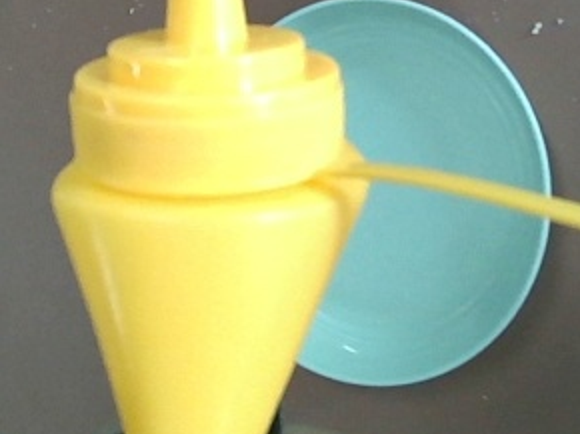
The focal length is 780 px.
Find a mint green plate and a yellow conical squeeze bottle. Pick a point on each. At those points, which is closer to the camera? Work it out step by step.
Mint green plate: pixel (437, 271), depth ≈ 39.4 cm
Yellow conical squeeze bottle: pixel (207, 227), depth ≈ 9.3 cm
Comparison: 9.3 < 39.4
Closer to the camera: yellow conical squeeze bottle
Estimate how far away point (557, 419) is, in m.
0.37
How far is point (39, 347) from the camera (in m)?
0.55
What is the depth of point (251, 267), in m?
0.10
